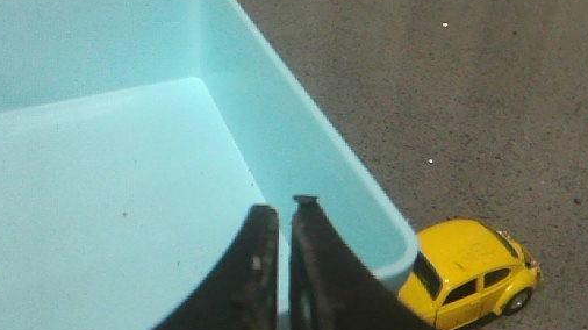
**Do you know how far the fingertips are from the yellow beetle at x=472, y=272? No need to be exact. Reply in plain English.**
I'd put it at 0.19 m.

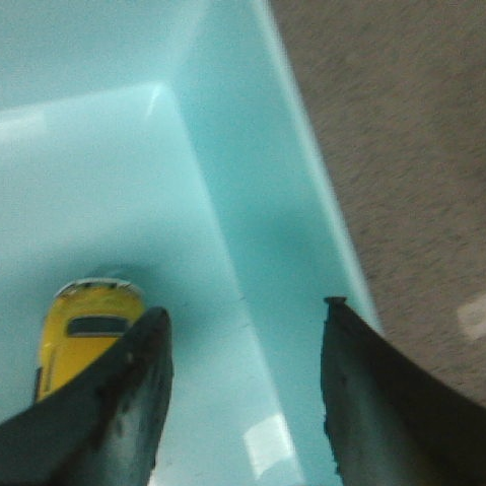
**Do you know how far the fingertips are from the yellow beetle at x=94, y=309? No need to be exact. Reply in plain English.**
I'd put it at 0.11 m.

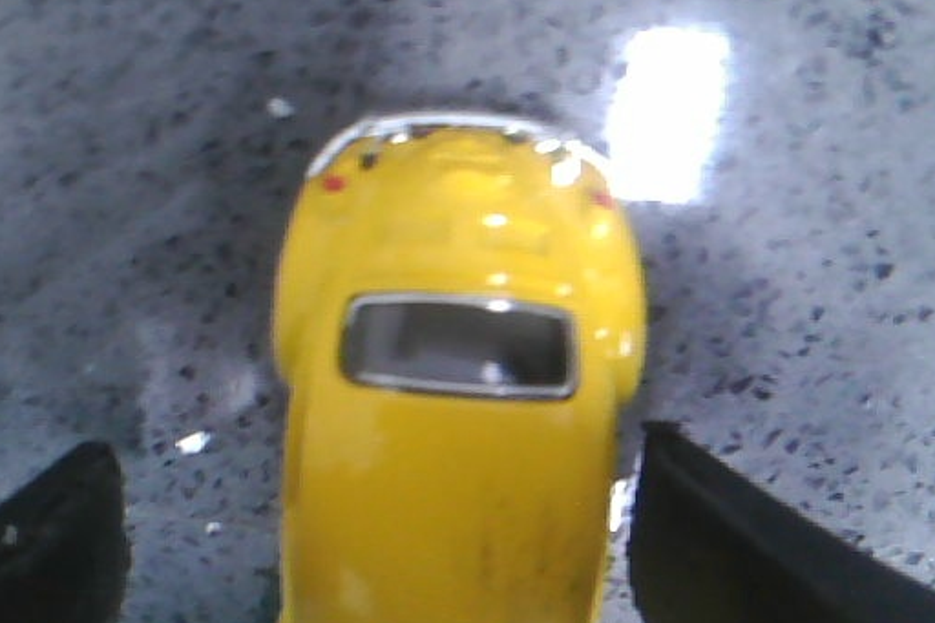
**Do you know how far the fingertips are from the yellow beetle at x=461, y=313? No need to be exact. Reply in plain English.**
I'd put it at 0.04 m.

